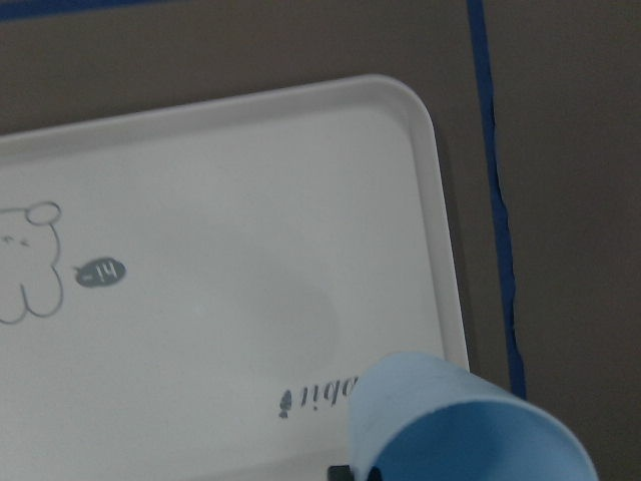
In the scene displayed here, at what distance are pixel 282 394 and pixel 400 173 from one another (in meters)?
0.151

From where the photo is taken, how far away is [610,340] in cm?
29.8

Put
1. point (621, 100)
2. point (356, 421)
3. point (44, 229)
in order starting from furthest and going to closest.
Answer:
point (621, 100) → point (44, 229) → point (356, 421)

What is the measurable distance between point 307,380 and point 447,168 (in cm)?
15.4

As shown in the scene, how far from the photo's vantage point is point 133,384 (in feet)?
0.902

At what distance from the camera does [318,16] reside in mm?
271

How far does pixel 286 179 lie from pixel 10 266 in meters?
0.165

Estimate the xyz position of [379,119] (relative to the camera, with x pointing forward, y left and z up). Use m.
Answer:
(0.277, -0.035, 0.073)

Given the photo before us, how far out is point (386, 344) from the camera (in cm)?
28.6

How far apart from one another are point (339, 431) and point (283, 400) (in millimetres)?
39

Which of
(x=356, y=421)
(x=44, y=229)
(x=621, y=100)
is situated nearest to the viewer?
(x=356, y=421)

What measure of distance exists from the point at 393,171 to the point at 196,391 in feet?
0.578

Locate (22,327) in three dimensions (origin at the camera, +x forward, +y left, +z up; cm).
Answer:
(26.8, 17.2, -4.8)

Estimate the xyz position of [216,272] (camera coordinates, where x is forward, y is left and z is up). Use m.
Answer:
(0.275, 0.061, -0.017)

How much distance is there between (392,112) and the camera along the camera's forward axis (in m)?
0.277

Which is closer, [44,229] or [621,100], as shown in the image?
[44,229]

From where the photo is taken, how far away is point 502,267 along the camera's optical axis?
11.43 inches

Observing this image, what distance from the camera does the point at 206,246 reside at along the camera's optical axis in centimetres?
27.3

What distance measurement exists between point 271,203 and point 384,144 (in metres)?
0.076

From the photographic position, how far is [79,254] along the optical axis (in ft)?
0.878

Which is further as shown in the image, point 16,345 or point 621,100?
point 621,100

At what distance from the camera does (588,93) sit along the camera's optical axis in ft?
0.943
